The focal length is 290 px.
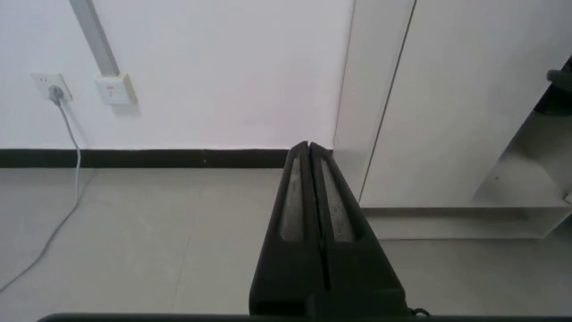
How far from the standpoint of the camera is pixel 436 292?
68.6 cm

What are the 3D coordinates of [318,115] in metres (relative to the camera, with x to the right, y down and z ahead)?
(0.101, -0.139, 0.827)

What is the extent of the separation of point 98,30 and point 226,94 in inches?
12.61

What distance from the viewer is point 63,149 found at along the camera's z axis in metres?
0.87

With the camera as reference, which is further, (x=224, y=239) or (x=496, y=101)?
(x=224, y=239)

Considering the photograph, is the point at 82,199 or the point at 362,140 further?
the point at 82,199

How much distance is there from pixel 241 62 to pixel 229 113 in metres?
0.15

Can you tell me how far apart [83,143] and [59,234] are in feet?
0.88

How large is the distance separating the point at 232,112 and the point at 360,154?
38.7 cm

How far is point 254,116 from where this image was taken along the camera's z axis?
823mm

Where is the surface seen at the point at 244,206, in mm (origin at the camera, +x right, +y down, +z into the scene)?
(-112, 120, 836)

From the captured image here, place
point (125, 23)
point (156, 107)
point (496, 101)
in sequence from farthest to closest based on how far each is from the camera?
1. point (156, 107)
2. point (125, 23)
3. point (496, 101)

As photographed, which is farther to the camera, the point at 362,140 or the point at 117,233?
the point at 117,233

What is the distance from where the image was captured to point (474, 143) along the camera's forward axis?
558 millimetres

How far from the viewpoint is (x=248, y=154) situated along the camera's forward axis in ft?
2.92

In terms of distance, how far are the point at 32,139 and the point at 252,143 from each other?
0.65 metres

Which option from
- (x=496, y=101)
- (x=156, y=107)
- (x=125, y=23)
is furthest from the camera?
(x=156, y=107)

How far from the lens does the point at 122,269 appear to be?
0.70 metres

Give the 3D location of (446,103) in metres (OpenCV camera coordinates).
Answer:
(0.283, -0.106, 0.496)

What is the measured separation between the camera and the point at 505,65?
1.495 ft

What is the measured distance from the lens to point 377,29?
0.50 m

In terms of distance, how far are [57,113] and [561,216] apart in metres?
1.37

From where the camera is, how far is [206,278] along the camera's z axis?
688 mm
